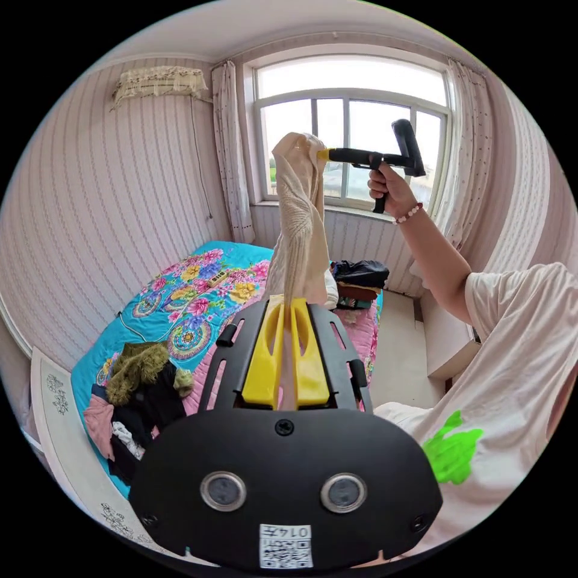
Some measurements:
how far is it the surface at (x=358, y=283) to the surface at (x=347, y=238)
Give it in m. It comes to 1.08 m.
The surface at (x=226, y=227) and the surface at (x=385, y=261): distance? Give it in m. I'd say 2.19 m.
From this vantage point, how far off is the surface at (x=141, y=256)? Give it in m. Roughly 1.22 m.
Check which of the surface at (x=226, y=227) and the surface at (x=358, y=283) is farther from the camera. The surface at (x=226, y=227) lies farther out.
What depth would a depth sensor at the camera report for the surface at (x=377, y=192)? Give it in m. It's 0.28 m away.
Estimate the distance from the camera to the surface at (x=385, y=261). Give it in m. The surface at (x=385, y=261) sits about 1.79 m away.
